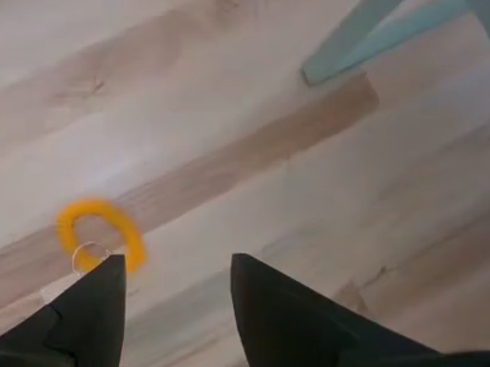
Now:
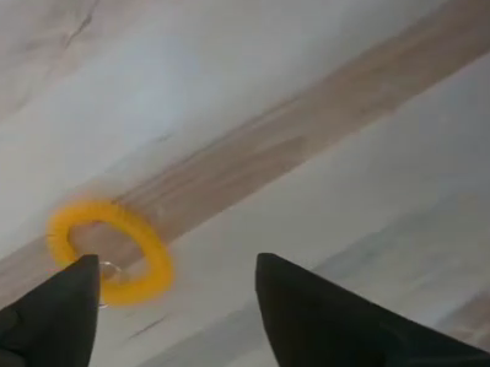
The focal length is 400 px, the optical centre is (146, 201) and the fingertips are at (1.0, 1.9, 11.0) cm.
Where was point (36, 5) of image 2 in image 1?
[68, 71]
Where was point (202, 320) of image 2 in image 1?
[167, 293]
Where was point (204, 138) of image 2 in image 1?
[171, 165]
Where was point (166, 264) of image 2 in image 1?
[143, 249]
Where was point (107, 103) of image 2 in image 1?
[109, 137]
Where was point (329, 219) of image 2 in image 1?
[255, 224]
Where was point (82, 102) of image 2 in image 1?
[92, 135]
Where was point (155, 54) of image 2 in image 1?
[143, 110]
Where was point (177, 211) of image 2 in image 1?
[151, 213]
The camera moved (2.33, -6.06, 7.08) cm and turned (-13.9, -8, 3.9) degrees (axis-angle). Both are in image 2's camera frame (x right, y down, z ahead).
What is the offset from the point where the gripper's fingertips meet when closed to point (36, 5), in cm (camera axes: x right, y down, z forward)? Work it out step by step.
Match in image 1: (68, 71)
Lens distortion: small
Without the rotation = (68, 71) rotated by (13.9, 8, -3.9) degrees = (106, -39)
Parallax in x = 106 − 36 = 70 px
Pixels from centre = 106 − 146 = -40 px
Depth = (focal length × move right − pixels from centre × move ahead) / parallax = (400 × 2.33 − (-40) × 7.08) / 70 = (932 − (-283.2)) / 70 = 1215.2 / 70 = 17.4 cm
Right of the camera = (x − centre x) × depth / focal length = (36 − 146) × 17.4 / 400 = -4.8 cm
Down from the camera = (y − centre y) × depth / focal length = (5 − 201) × 17.4 / 400 = -8.5 cm
From the fingertips = (right, down, depth) − fingertips = (-4.8, -8.5, 17.4) − (1.0, 1.9, 11.0) = (-5.8, -10.4, 6.4) cm
Between the fingers? no
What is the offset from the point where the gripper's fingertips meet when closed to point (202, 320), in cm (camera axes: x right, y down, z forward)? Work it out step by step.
Match in image 1: (167, 293)
Lens distortion: small
Without the rotation = (167, 293) rotated by (13.9, 8, -3.9) degrees = (226, 192)
Parallax in y = 192 − 320 = -128 px
Pixels from centre = 192 − 201 = -9 px
Depth = (focal length × move down − pixels from centre × move ahead) / parallax = (400 × (-6.06) − (-9) × 7.08) / (-128) = (-2424 − (-63.72)) / (-128) = -2360.28 / (-128) = 18.4 cm
Right of the camera = (x − centre x) × depth / focal length = (202 − 146) × 18.4 / 400 = 2.6 cm
Down from the camera = (y − centre y) × depth / focal length = (320 − 201) × 18.4 / 400 = 5.5 cm
From the fingertips = (right, down, depth) − fingertips = (2.6, 5.5, 18.4) − (1.0, 1.9, 11.0) = (1.6, 3.6, 7.4) cm
Between the fingers? no
